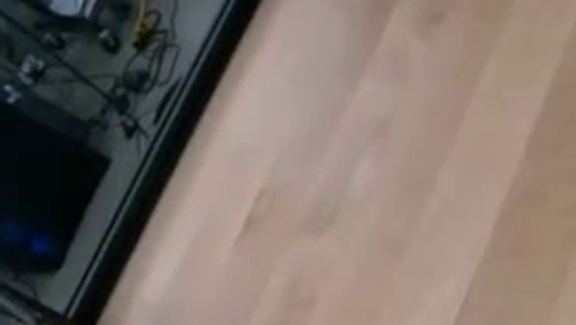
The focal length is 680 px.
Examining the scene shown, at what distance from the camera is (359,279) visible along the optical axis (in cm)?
36.9

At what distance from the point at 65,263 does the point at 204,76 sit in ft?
6.986

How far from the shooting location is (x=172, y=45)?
271.9cm

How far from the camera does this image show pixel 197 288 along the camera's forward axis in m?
0.466

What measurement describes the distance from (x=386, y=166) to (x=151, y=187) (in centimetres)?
22.3

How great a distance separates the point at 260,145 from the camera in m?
0.494

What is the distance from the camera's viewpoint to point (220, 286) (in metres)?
0.451

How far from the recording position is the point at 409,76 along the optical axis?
421 millimetres

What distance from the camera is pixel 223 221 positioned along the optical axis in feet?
1.586

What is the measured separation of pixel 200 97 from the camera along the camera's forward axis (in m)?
0.569

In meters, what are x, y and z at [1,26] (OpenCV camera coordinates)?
(-1.211, -0.571, 3.340)

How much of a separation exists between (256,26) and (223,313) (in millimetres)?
247

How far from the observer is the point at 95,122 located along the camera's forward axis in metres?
2.862

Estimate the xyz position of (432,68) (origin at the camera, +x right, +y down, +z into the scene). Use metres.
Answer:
(0.088, -0.057, 0.410)

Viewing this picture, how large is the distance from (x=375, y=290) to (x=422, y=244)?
1.39 inches

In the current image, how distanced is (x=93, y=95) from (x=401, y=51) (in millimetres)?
2677

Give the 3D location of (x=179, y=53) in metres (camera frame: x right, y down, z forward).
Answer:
(-0.373, -0.383, 2.649)

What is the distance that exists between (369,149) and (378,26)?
99 millimetres
